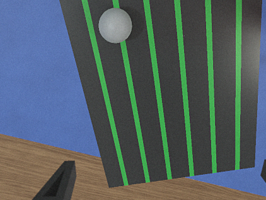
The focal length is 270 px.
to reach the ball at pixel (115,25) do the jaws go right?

No.

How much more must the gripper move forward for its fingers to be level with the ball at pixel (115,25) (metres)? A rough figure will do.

Around 0.24m.

